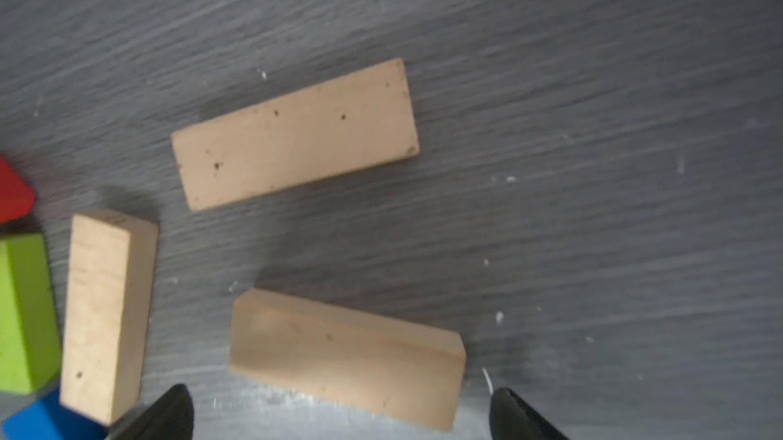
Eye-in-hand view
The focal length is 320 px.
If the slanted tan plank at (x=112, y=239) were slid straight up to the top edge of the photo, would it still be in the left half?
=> yes
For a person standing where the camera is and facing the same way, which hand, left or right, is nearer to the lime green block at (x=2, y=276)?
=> left
